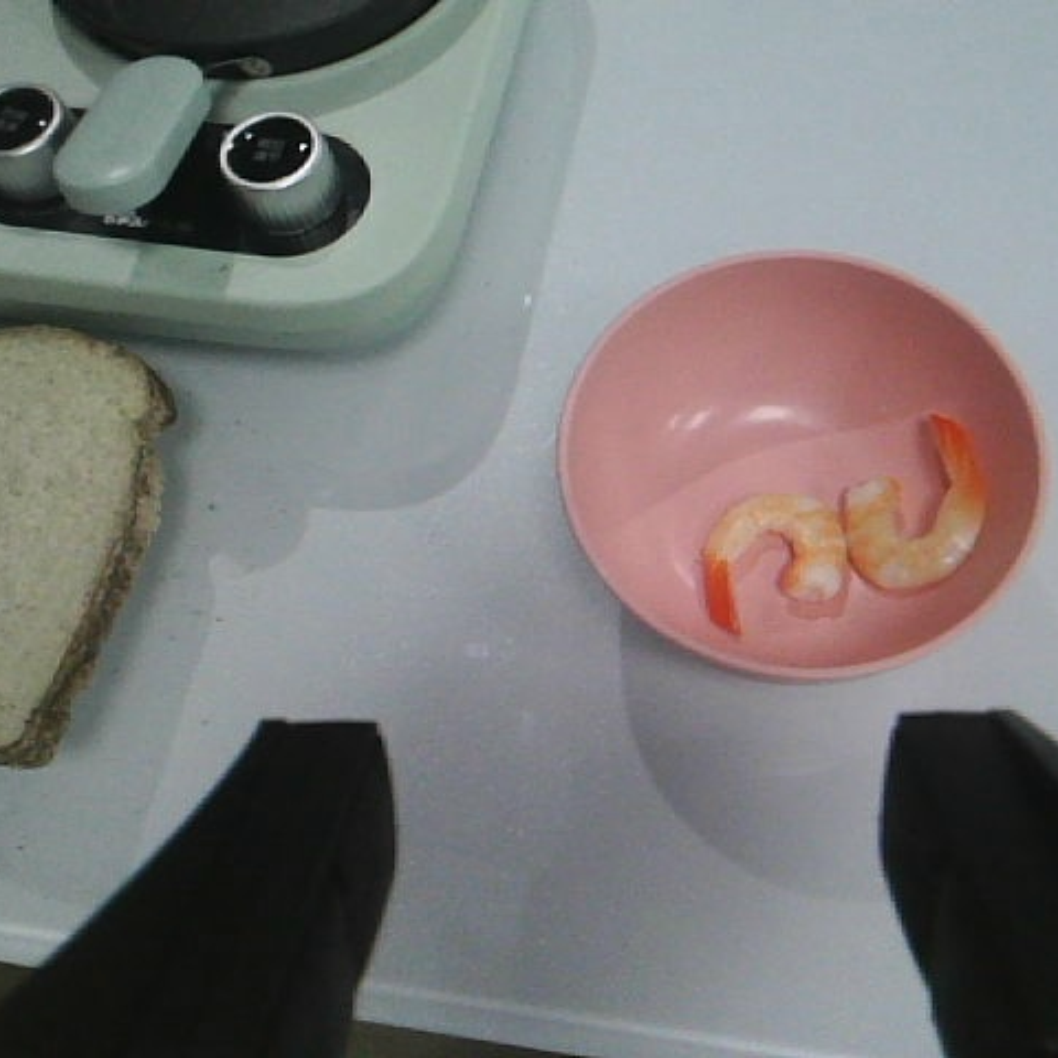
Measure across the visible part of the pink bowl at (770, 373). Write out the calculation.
Physical size ~ 13.2 cm
Edges: (605, 334), (994, 593)
Size in pixels = sqrt((994 - 605)**2 + (593 - 334)**2) = 467 px
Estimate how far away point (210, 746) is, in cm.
33.9
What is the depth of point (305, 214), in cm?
34.1
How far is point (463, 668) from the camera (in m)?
0.344
